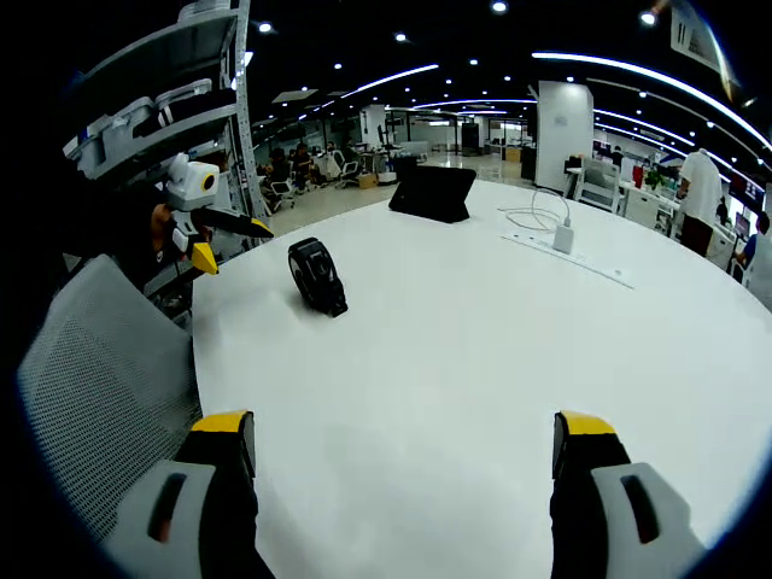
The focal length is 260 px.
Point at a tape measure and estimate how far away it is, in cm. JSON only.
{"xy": [316, 275], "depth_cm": 30.6}
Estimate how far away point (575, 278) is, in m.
0.34
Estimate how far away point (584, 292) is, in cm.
31.1
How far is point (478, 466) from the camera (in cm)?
15.4
